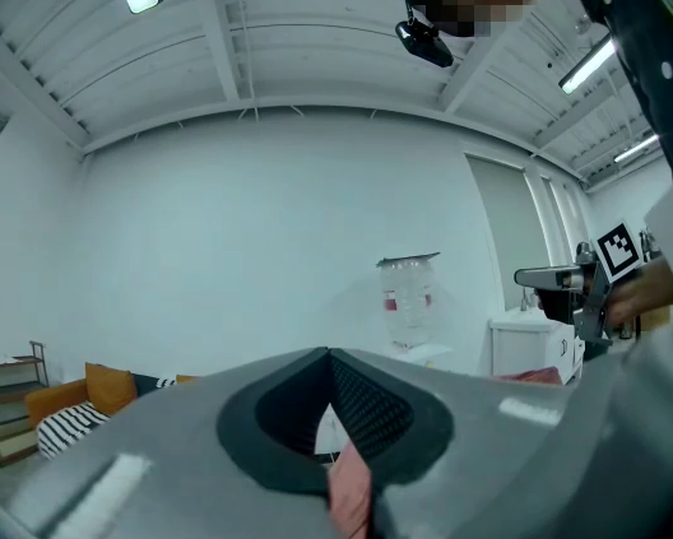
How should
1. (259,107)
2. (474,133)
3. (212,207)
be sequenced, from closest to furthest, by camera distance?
(212,207) → (259,107) → (474,133)

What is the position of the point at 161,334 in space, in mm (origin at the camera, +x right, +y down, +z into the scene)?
(-1108, 444, 935)

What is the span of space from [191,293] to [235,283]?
0.979 feet

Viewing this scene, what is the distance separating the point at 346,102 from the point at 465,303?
1.785 m

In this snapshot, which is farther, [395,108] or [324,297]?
[395,108]

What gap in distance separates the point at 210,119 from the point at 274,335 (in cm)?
181.6

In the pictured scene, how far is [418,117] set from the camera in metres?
1.467

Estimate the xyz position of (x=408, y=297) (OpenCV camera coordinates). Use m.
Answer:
(0.348, 0.138, 0.906)

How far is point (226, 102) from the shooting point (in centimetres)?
99.7

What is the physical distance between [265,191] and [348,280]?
796 mm

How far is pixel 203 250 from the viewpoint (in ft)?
3.448

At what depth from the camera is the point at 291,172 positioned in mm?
1200

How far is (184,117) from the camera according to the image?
3.284 ft

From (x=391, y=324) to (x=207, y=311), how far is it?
1053 mm

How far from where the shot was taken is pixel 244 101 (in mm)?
1030

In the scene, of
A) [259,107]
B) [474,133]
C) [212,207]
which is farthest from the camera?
[474,133]

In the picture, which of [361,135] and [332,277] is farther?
[361,135]

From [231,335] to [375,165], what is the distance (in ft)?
4.978

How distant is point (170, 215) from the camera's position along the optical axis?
3.389ft

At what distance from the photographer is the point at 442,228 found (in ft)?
4.319

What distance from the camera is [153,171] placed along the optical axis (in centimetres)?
103.7

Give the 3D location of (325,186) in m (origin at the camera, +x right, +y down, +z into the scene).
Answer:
(-0.070, -0.560, 1.222)

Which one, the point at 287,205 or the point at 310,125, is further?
the point at 310,125
